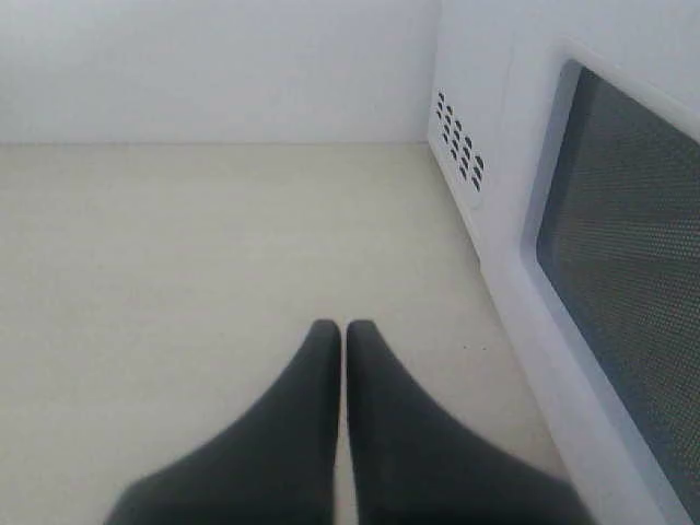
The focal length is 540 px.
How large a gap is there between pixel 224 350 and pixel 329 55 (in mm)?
398

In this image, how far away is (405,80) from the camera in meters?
0.67

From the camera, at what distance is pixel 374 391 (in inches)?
3.25

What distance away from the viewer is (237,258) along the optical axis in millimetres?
488

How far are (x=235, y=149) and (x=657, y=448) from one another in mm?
571

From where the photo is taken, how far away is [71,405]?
34.9cm

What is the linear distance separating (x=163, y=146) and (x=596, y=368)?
583mm

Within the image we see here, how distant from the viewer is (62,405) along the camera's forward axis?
1.144 ft

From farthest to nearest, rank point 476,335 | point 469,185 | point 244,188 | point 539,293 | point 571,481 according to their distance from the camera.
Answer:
point 244,188 > point 469,185 > point 476,335 > point 539,293 > point 571,481

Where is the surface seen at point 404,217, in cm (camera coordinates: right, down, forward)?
(5.8, -2.2, 55.2)

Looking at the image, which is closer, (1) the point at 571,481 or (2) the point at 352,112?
(1) the point at 571,481

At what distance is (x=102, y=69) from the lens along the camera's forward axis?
641 millimetres

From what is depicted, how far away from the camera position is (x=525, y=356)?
0.37 m

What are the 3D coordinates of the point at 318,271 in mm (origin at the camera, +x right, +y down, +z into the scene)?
(-26, 30, 472)

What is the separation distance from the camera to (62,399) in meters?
0.35

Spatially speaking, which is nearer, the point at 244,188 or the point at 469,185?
the point at 469,185

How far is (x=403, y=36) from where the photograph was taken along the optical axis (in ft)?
2.09

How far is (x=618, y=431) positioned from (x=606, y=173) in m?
0.13

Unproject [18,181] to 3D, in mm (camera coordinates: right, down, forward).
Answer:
(-372, -64, 613)

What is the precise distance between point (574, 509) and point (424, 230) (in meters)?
0.48

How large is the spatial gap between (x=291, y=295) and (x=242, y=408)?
0.12 meters

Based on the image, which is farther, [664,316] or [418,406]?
[664,316]

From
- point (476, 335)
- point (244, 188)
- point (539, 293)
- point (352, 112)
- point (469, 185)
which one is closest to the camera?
point (539, 293)
